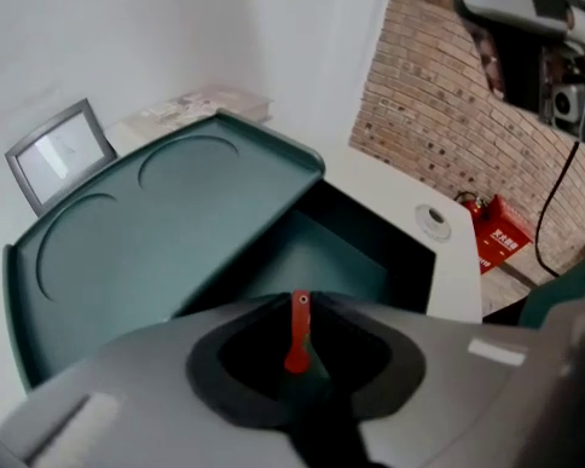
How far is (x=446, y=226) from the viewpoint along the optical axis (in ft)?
0.728

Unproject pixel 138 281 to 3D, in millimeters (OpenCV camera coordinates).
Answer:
(-82, 28, 82)

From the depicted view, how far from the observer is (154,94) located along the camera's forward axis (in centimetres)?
22.8

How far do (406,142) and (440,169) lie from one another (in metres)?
0.279

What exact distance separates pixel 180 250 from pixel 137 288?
0.032 metres

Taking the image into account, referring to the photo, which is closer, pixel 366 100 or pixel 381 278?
pixel 381 278

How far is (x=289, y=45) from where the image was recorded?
0.399 m

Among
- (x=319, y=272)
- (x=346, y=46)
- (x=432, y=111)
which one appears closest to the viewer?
(x=319, y=272)

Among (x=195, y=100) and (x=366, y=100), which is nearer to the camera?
(x=195, y=100)

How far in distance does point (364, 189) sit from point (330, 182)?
0.050m

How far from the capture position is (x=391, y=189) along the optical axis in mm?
249

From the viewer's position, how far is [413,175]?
1001 mm

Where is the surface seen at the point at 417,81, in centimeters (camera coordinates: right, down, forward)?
(63.9, -75.2, 61.4)

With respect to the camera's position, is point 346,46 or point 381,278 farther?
point 346,46

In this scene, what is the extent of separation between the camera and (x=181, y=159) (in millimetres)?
129

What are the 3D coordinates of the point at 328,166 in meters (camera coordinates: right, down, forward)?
(0.054, -0.102, 0.259)

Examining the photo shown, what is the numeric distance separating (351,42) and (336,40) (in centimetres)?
6.7

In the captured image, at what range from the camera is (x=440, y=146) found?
31.02 inches

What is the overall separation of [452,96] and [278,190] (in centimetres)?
113.1

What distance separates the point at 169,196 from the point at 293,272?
0.119 m

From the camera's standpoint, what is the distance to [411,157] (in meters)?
0.930

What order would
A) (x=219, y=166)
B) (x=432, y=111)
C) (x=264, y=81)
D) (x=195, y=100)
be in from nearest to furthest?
(x=219, y=166) < (x=195, y=100) < (x=264, y=81) < (x=432, y=111)

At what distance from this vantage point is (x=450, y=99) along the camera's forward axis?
0.589 meters
